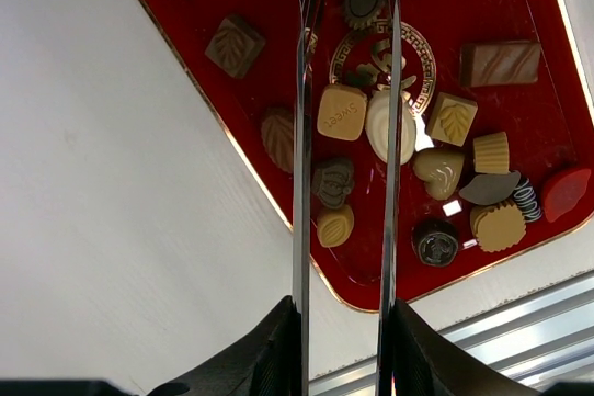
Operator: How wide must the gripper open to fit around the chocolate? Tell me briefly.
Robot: 2.6 centimeters or so.
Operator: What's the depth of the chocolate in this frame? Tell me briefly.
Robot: Looks like 23.4 centimeters.
